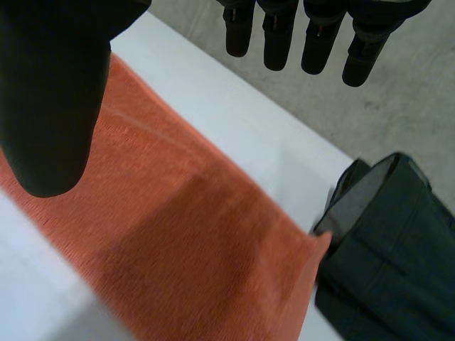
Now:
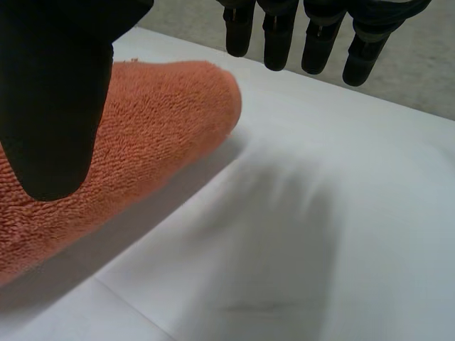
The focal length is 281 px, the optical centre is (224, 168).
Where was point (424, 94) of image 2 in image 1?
[302, 106]
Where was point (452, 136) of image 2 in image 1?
[304, 142]
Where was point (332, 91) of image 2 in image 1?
[232, 82]
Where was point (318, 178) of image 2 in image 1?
hidden
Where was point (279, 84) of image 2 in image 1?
[186, 62]
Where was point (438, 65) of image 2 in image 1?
[314, 85]
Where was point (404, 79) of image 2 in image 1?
[290, 89]
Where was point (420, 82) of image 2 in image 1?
[301, 95]
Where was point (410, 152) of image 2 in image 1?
[262, 145]
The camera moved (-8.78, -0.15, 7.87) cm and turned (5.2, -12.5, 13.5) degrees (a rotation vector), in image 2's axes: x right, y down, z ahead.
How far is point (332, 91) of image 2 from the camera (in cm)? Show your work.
Match in image 1: (232, 82)
Lens distortion: small
With the camera's turn undone = (232, 82) rotated by (-5.2, 12.5, -13.5) degrees = (276, 101)
Disparity in x = 276 - 332 = -56 px
Pixels from centre = 276 - 224 = 52 px
Depth = (focal length * move right - pixels from centre * move ahead) / disparity = (281 * (-8.78) - 52 * 7.87) / (-56) = (-2467.18 - 409.24) / (-56) = -2876.42 / (-56) = 51.4 cm
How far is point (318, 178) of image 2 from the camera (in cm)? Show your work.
Match in image 1: hidden, so can't triangulate
Depth: about 30.8 cm
